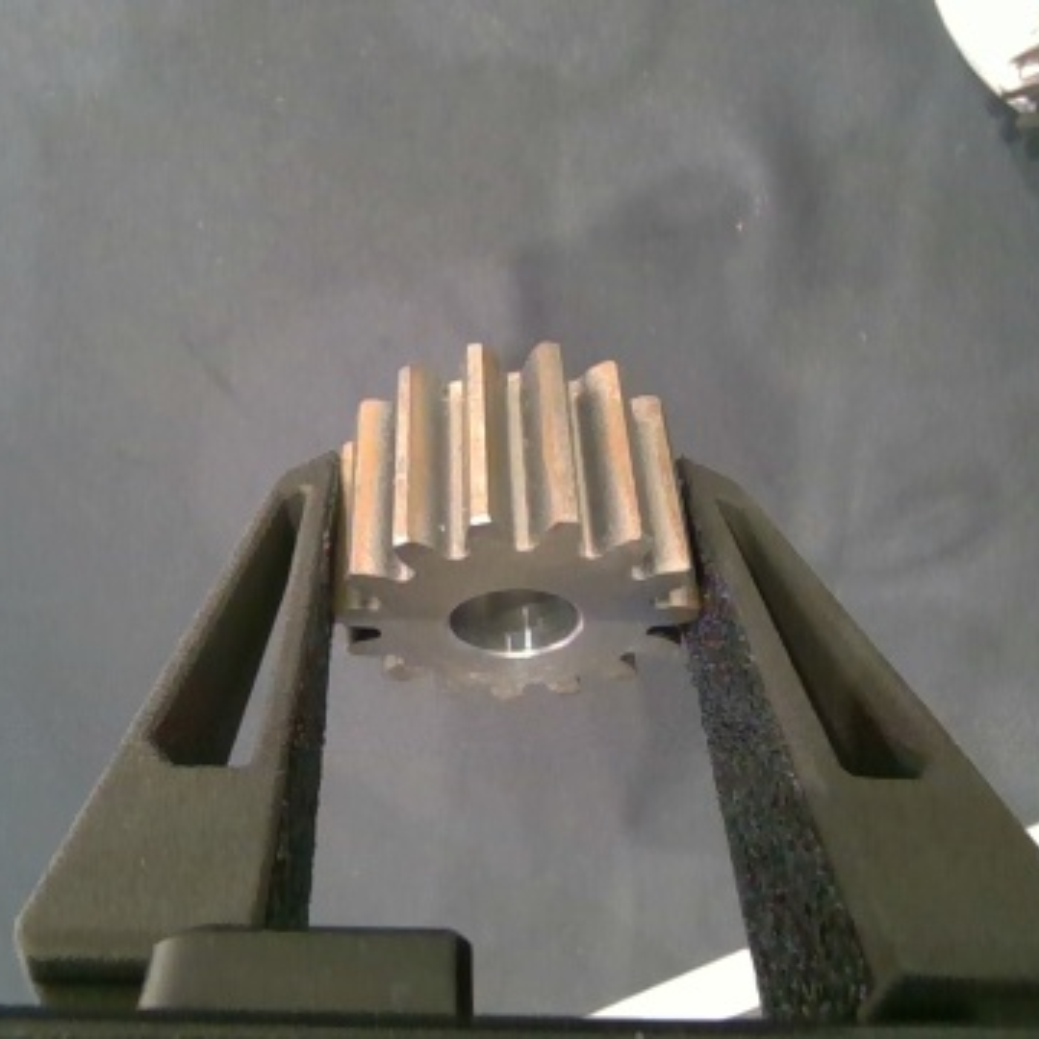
Planning a pinch grasp: is the silvery toothed metal gear at (512, 558) narrower than the 1 inch finger gap? True or false?
false
